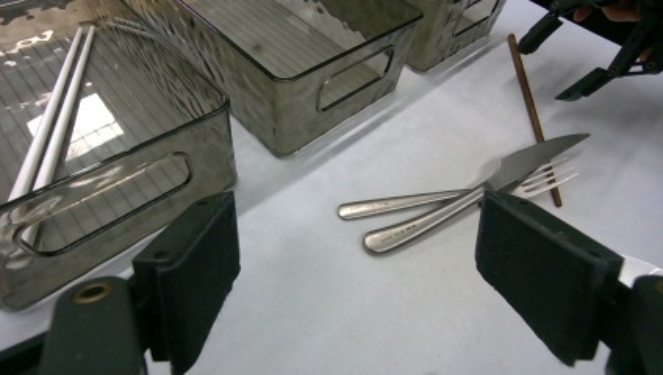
**How much is the distance from the steel knife seen at (469, 200) to pixel (469, 210) in inches? Digits only.**
0.3

**How far is pixel (433, 236) located from pixel (354, 335) in inches? Digits only.**
3.6

**How distant is pixel (202, 258) from pixel (415, 300) in inches? Digits only.**
6.9

**i need the depth for the steel knife seen at (469, 200)
Give it in inches. Digits only.**
10.3

**Which has the lower depth value, pixel (202, 258) or pixel (387, 335)?**
pixel (202, 258)

**Give the depth of pixel (433, 236) relative to the camera. Give it in inches. Digits only.**
9.7

**pixel (494, 133) or pixel (354, 335) nearer to camera**
pixel (354, 335)

